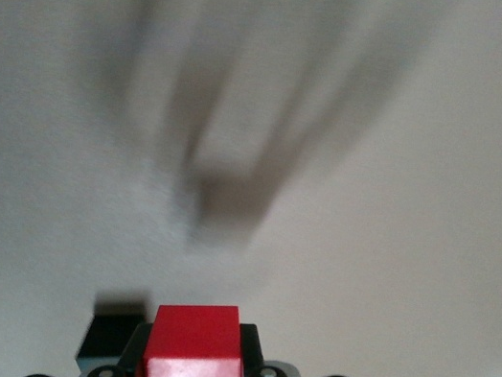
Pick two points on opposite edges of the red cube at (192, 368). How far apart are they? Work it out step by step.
True size ≈ 3.3 cm
Edge pixels: (145, 368), (242, 368)
Size in pixels = 242 − 145 = 97 px
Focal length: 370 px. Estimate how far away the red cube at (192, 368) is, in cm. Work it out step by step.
Distance = focal length × true size ÷ size in pixels = 370 × 3.3 ÷ 97 = 12.6 cm
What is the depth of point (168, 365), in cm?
12.5
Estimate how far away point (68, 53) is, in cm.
16.0
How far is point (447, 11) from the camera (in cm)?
14.3
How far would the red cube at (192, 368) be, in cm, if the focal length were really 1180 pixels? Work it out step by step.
Distance = focal length × true size ÷ size in pixels = 1180 × 3.3 ÷ 97 = 40.1 cm
